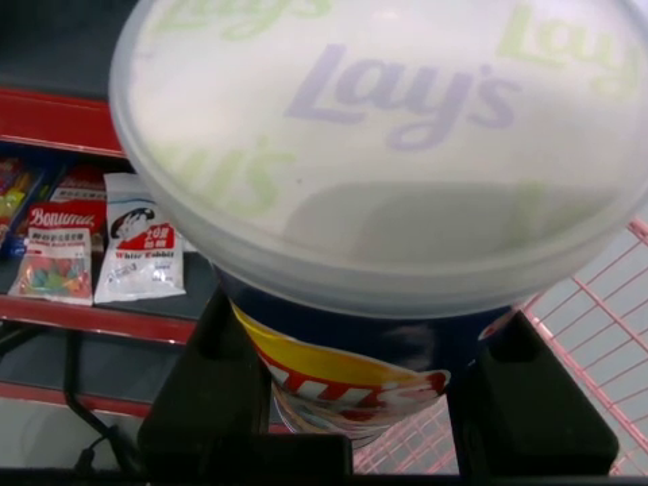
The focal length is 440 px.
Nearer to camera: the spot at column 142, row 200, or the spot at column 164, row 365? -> The spot at column 142, row 200 is in front.
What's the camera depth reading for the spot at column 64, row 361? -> That's 1.025 meters.
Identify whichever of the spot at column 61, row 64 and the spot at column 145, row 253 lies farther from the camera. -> The spot at column 145, row 253 is the more distant one.
